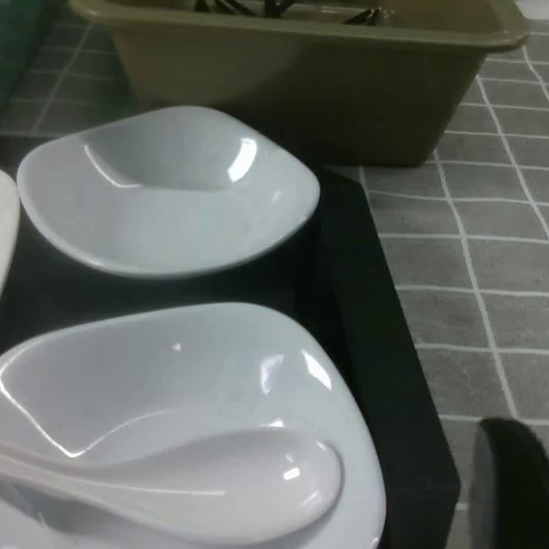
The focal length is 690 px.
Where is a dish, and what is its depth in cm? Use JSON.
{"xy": [165, 193], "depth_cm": 35.7}
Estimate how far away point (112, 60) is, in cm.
47.4
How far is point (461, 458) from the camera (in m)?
0.262
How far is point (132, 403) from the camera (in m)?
0.245
